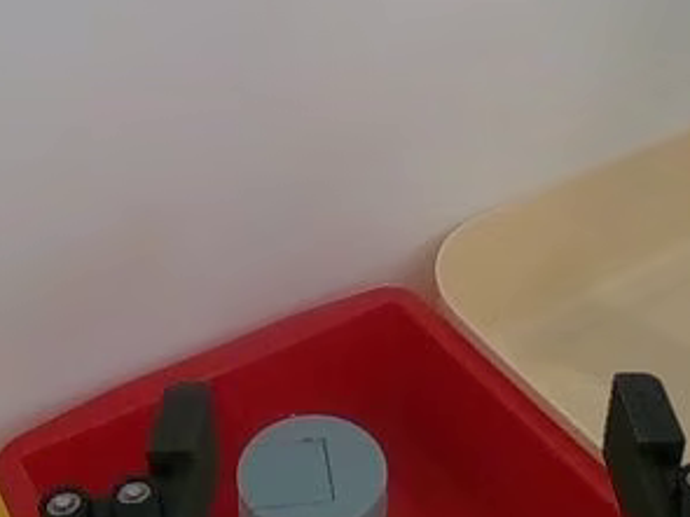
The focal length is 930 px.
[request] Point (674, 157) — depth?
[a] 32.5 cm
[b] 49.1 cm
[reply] [b] 49.1 cm
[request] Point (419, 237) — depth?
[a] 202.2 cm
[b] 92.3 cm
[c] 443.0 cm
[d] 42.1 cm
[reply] [d] 42.1 cm
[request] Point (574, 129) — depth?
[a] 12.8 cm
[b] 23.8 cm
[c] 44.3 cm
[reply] [c] 44.3 cm
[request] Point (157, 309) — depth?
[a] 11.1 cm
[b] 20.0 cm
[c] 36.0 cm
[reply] [c] 36.0 cm
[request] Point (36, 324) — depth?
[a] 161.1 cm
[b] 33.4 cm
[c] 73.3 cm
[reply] [b] 33.4 cm
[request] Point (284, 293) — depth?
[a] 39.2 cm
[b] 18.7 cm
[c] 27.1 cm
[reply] [a] 39.2 cm
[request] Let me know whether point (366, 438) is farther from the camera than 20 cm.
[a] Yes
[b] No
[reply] [a] Yes
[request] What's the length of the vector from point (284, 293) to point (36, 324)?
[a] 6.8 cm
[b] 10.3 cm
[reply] [b] 10.3 cm
